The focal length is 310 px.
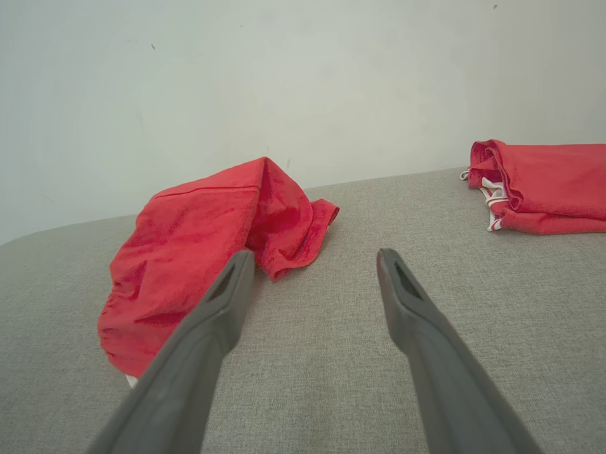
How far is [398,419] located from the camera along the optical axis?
0.160 meters

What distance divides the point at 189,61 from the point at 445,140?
483mm

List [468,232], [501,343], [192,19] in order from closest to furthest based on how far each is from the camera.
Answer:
[501,343], [468,232], [192,19]

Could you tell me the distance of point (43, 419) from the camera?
213mm

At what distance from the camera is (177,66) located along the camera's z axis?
58.3 centimetres

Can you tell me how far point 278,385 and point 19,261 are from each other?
0.470m

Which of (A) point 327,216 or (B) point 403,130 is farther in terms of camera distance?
(B) point 403,130

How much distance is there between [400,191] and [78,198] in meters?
0.717

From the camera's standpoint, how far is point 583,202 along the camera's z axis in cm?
25.7

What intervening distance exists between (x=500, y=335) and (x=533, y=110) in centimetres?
52.6

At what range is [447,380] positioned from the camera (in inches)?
2.40

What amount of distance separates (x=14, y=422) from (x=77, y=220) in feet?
2.133

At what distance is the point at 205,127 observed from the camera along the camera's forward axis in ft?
2.048

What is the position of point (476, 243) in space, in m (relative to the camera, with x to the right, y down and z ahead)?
(0.156, 0.014, 0.267)

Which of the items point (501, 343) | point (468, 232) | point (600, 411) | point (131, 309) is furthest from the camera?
point (468, 232)

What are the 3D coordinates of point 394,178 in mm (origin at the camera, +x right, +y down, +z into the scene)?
(134, -72, 454)

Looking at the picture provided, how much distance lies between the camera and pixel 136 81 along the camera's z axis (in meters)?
0.603

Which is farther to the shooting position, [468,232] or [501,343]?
[468,232]

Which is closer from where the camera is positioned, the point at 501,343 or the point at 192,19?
the point at 501,343

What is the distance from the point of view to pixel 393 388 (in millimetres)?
174

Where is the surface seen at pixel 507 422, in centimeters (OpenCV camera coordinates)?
(3.7, 3.5, 4.9)

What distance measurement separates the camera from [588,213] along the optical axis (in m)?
0.252

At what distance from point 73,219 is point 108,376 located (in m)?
0.673
